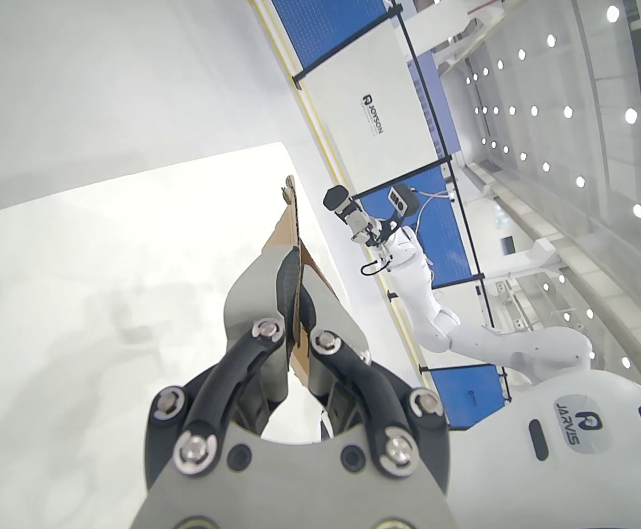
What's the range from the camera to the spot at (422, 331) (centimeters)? 76 cm
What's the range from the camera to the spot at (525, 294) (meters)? 5.48 m
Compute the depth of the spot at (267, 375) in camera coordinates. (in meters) 0.09 m
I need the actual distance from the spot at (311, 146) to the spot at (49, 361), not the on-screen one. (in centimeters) 296 cm
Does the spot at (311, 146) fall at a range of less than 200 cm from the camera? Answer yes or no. no
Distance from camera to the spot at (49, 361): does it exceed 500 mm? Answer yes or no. no
